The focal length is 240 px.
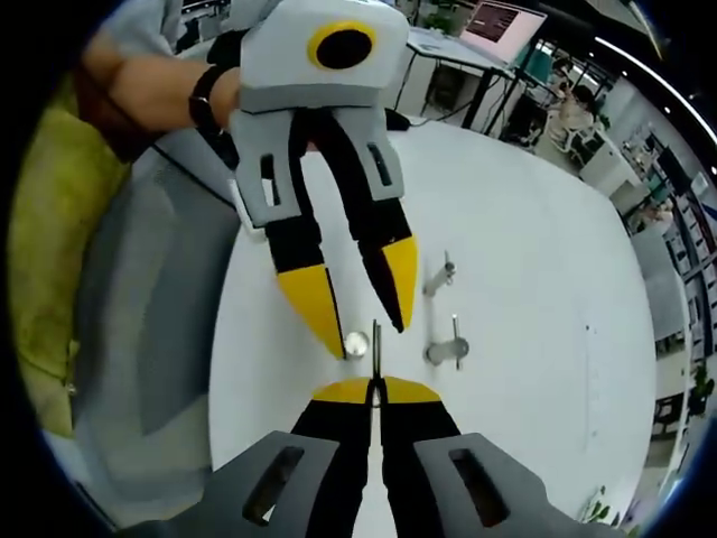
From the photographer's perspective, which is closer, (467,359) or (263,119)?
(263,119)

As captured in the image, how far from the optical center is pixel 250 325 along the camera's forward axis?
232 millimetres

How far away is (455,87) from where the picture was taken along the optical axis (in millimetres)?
1704

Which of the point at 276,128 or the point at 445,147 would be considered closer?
the point at 276,128

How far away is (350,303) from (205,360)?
0.21m

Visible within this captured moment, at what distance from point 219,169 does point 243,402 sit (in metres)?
0.28

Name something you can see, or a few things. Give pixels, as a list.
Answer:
- cotter pin [376, 350]

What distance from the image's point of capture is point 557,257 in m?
0.34

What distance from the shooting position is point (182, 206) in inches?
7.91

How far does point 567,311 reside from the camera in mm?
297

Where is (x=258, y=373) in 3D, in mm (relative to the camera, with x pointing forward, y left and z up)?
(212, 116, -105)

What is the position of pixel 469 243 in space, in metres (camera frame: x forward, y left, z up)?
(0.317, -0.143, 0.042)

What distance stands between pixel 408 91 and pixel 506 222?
1.66 meters

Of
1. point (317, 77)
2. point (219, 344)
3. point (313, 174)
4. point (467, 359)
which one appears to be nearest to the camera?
point (317, 77)

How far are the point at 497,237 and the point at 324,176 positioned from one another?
11.14 inches

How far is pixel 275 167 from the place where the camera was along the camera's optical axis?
93mm

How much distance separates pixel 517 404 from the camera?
22.8 centimetres

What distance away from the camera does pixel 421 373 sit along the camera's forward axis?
0.24 m
